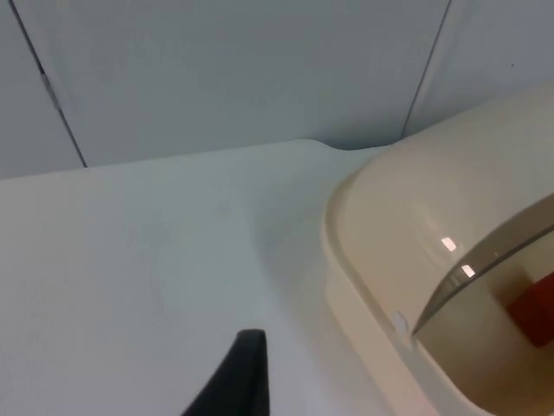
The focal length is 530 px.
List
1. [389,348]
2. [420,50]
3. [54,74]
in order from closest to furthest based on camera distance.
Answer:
[389,348] < [54,74] < [420,50]

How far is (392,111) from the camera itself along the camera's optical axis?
2.194 ft

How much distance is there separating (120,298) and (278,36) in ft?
1.002

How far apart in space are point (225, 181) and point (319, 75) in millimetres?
163

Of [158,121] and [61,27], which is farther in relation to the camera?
[158,121]

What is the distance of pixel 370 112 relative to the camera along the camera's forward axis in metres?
0.660

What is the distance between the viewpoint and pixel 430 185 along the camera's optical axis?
0.353 meters

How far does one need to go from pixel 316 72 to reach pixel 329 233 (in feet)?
0.729

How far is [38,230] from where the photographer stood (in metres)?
0.582

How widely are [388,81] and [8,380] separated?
50.1cm

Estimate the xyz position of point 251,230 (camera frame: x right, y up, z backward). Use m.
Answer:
(-0.032, -0.015, -0.593)

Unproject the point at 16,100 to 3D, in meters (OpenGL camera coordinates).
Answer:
(-0.255, 0.113, -0.518)

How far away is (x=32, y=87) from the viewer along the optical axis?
508mm

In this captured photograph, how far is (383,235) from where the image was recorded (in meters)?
0.382

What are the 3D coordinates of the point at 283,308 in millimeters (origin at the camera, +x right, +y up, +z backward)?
(3, -93, -543)

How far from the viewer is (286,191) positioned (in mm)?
625

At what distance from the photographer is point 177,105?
57.1cm

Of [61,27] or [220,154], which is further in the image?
[220,154]

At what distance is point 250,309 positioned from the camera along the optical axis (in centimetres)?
54.0

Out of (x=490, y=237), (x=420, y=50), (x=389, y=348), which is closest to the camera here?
(x=490, y=237)

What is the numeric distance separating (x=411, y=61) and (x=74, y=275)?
43.3cm

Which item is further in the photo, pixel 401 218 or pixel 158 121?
pixel 158 121

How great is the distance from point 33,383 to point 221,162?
309 mm
